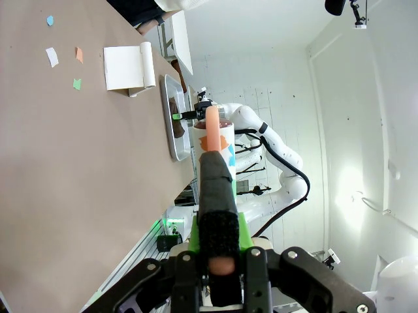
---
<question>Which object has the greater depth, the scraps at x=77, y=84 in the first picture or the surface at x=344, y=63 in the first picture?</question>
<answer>the surface at x=344, y=63 in the first picture</answer>
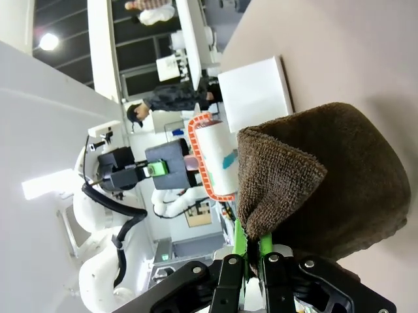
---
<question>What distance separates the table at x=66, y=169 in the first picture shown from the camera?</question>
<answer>30.9 cm</answer>
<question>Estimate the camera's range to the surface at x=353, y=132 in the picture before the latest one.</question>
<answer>266.5 cm</answer>
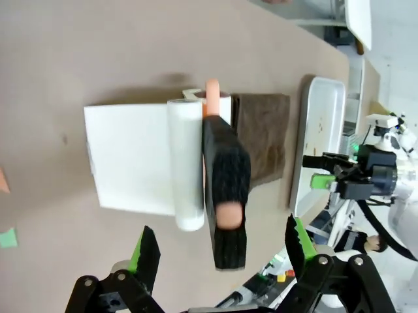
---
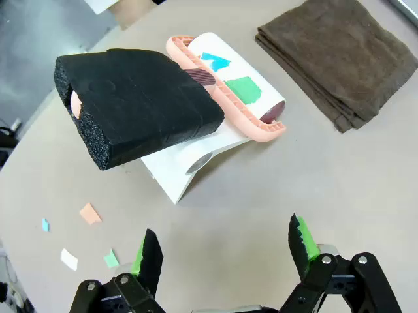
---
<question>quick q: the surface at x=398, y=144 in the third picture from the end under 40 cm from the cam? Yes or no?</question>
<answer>yes</answer>
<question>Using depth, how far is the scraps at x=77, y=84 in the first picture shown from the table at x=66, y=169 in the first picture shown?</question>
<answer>15.4 cm</answer>
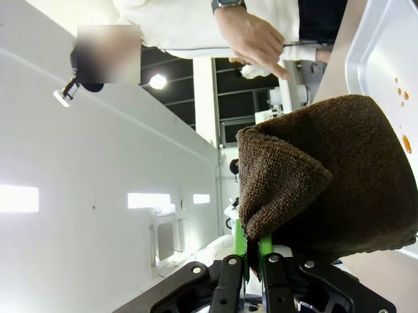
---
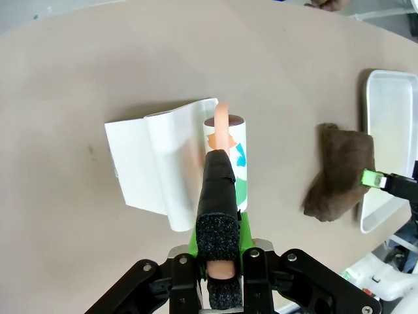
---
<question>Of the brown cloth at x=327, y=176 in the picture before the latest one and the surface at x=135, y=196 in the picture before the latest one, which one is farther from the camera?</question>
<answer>the surface at x=135, y=196 in the picture before the latest one</answer>
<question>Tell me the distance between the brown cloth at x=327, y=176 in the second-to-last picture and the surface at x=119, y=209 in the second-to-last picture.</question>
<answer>257.4 cm</answer>
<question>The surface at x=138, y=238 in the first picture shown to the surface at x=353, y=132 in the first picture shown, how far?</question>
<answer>298.4 cm</answer>
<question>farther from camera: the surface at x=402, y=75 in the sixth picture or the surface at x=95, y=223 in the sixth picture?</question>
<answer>the surface at x=402, y=75 in the sixth picture</answer>
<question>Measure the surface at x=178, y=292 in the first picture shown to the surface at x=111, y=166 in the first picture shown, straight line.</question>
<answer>42.1 cm</answer>
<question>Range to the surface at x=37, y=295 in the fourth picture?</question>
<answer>26.0 cm</answer>
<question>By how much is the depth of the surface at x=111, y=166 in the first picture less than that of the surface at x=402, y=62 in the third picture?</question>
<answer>184.0 cm</answer>
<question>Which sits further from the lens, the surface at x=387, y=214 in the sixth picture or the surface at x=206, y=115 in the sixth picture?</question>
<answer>the surface at x=387, y=214 in the sixth picture</answer>
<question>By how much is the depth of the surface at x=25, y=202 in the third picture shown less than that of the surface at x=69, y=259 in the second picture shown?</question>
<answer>206.8 cm</answer>
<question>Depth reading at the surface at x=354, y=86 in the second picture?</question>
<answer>19.9 cm</answer>
